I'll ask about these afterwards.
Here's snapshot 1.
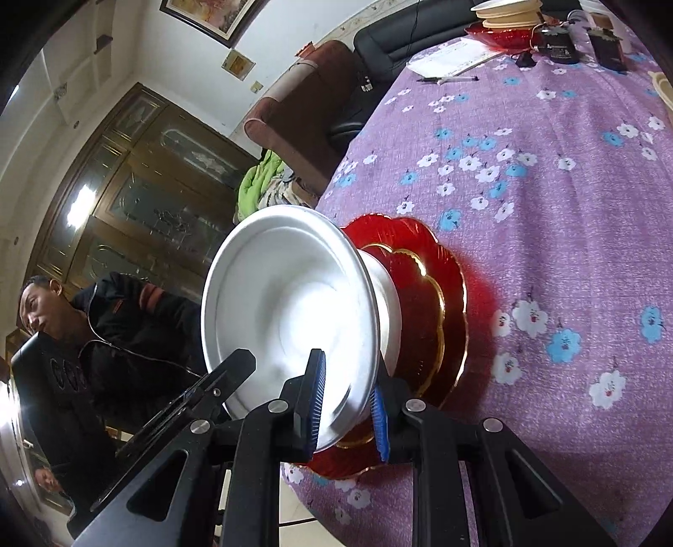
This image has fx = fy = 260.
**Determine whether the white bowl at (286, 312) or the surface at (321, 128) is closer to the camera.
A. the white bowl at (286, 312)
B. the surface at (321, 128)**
A. the white bowl at (286, 312)

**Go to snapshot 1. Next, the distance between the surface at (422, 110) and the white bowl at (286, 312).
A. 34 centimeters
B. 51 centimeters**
A. 34 centimeters

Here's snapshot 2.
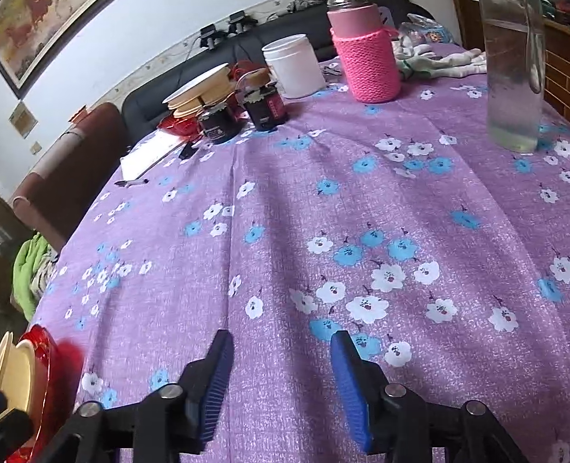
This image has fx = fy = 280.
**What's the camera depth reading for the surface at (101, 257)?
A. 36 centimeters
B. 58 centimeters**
A. 36 centimeters

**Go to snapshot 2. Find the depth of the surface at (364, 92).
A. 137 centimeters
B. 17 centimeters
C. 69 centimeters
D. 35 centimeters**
D. 35 centimeters

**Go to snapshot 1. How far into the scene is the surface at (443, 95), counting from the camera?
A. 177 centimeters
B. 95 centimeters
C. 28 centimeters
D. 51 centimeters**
C. 28 centimeters

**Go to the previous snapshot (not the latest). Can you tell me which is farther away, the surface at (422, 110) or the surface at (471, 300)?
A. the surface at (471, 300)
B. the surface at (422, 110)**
B. the surface at (422, 110)

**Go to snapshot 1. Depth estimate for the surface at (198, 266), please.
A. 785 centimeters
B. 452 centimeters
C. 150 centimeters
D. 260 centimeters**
D. 260 centimeters

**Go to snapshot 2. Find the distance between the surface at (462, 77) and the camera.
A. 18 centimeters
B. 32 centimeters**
B. 32 centimeters

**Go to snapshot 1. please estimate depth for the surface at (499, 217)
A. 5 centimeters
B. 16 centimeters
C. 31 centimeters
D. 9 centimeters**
B. 16 centimeters

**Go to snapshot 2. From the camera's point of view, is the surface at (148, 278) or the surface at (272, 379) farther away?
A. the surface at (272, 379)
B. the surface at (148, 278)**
B. the surface at (148, 278)

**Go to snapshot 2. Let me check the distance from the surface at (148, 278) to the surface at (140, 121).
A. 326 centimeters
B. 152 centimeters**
B. 152 centimeters

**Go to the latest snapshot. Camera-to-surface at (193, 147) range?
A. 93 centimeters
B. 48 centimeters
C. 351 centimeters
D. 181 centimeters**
B. 48 centimeters

